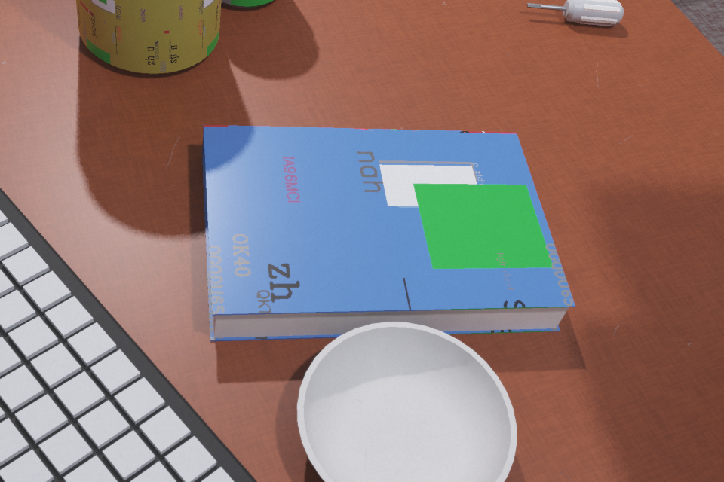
Query: Farther one, the bowl at x=405, y=409 or the screwdriver at x=588, y=11?
Result: Farther: the screwdriver
Query: Estimate depth: the book at x=374, y=233. Round it.
Result: It's about 48 cm away.
Query: Need depth of pixel x=535, y=276 from the camera. Round it.
Result: 48 cm or so.
Query: Compared to pixel x=444, y=183, how much farther from the lens is pixel x=477, y=110? Round it.
Result: Pixel x=477, y=110 sits 8 cm further back.
Query: Could you estimate how far pixel x=163, y=468 is from the camera? Round it.
Result: Maybe 39 cm.
Query: Quick one: depth of pixel x=424, y=437? Round it.
Result: Somewhere near 43 cm.
Query: What distance is pixel x=142, y=285 from the camera at? Round it.
Result: About 47 cm.
Query: For this image, determine the depth of pixel x=226, y=193. Round it.
Result: Close to 48 cm.
